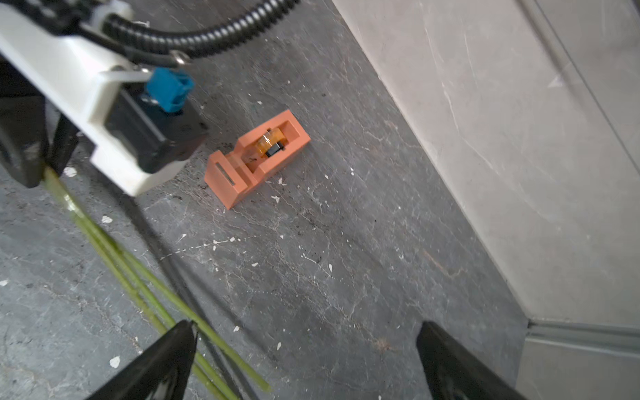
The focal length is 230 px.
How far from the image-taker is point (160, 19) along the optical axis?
281mm

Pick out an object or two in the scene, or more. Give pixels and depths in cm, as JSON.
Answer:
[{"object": "orange tape dispenser", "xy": [258, 159], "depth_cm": 24.6}]

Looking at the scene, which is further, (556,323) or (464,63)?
(556,323)

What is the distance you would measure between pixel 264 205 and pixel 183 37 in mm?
205

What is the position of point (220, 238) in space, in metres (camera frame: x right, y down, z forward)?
(-0.108, 0.038, 0.247)

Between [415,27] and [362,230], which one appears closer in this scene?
[362,230]

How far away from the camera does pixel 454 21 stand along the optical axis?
1.332 ft

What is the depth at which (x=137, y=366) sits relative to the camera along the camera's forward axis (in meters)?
0.067

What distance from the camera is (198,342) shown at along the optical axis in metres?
0.213

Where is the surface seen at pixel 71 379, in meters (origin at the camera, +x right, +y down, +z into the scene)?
(-0.187, 0.126, 0.166)

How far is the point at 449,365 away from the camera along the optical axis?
7.7cm

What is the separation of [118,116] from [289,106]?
274 mm

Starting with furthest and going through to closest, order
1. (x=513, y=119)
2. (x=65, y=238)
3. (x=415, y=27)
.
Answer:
(x=415, y=27) → (x=513, y=119) → (x=65, y=238)

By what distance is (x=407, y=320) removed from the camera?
0.349 meters

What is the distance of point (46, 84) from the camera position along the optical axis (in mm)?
90

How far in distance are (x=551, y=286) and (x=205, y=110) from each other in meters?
0.700

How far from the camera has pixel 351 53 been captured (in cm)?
46.8

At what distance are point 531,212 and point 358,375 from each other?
434 millimetres
